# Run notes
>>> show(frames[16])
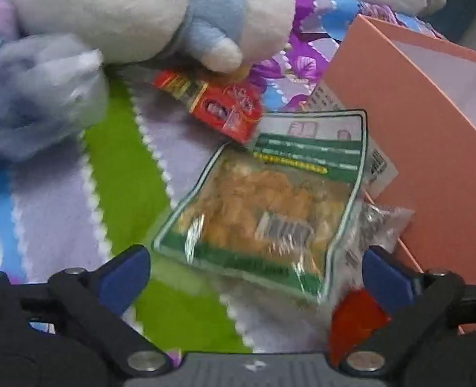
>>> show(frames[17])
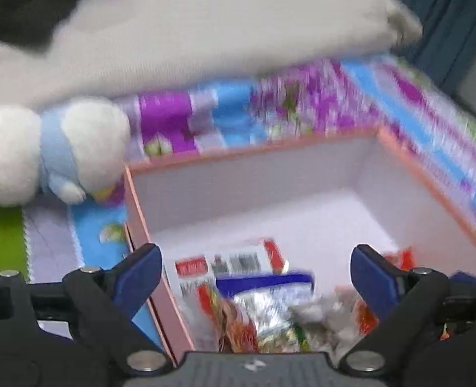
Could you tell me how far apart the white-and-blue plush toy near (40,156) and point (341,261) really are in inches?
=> 14.9 in
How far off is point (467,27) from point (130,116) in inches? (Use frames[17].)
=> 89.1 in
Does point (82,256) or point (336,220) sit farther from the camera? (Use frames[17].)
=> point (336,220)
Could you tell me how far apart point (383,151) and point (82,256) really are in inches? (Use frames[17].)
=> 15.6 in
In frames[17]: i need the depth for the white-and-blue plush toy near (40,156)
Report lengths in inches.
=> 14.5 in
